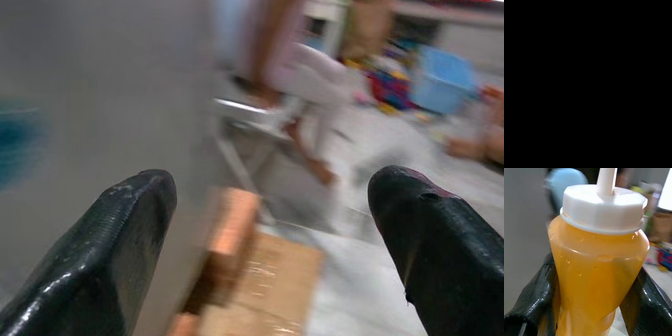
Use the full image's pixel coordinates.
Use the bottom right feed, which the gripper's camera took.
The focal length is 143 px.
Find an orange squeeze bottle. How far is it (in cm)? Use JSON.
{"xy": [596, 273], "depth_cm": 5.6}
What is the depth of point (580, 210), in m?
0.054
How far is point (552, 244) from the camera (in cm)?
6.0
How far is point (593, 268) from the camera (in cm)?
5.5
